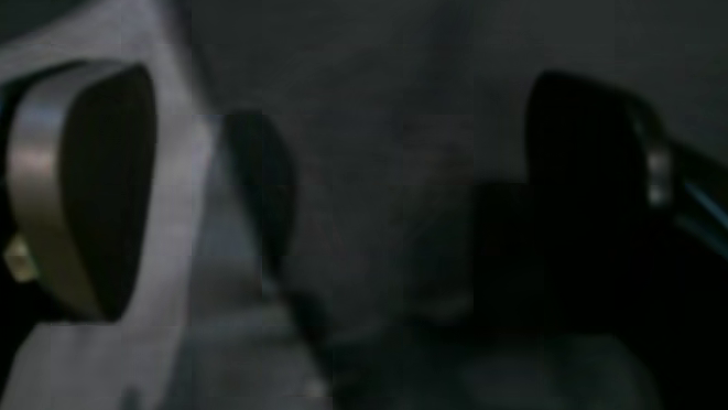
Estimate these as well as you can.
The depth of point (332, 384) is 16 centimetres.
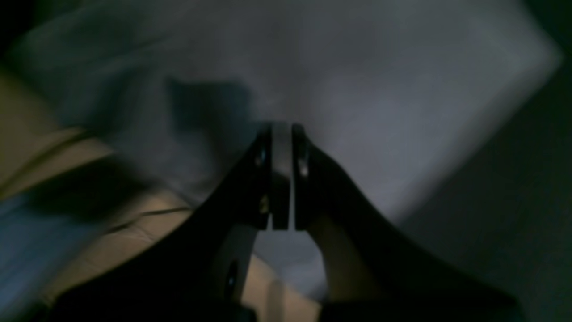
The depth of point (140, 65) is 15 centimetres.
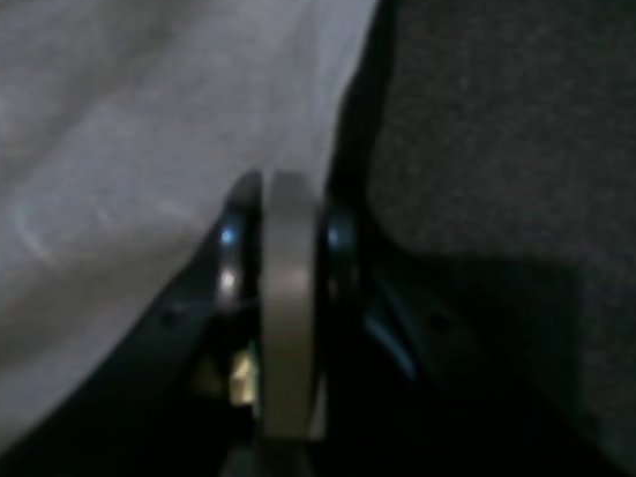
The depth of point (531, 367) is 12 centimetres.
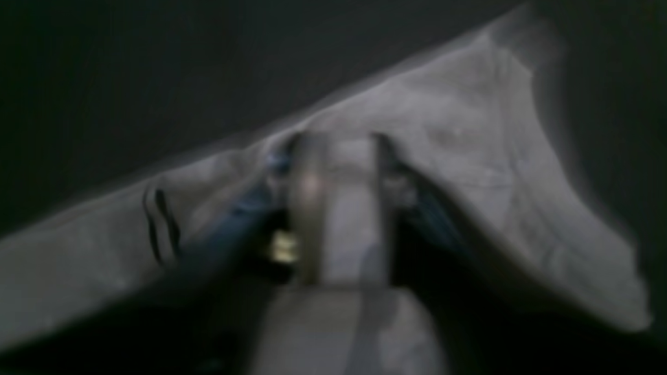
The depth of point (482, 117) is 22 centimetres.
